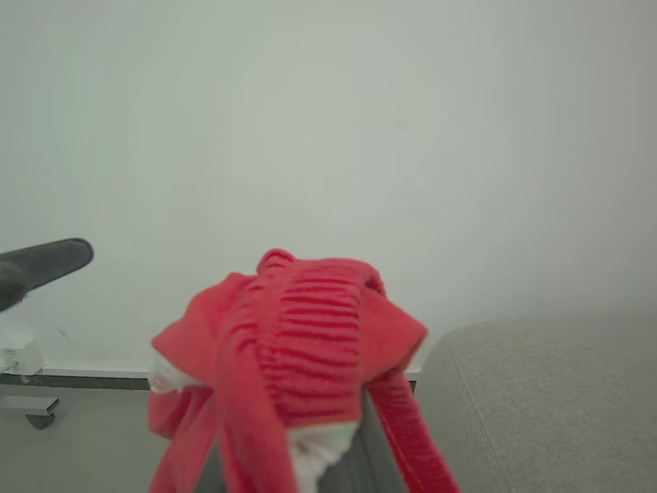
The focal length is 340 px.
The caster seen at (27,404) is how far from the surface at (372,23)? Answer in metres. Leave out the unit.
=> 1.117
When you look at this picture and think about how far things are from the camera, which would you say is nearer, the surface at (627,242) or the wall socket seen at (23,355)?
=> surface at (627,242)
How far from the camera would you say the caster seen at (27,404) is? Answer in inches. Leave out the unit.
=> 28.4
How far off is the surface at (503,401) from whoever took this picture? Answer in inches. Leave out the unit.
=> 12.9
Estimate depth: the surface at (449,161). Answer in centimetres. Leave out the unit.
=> 63.1
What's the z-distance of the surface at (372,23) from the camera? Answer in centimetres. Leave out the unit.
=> 57.3
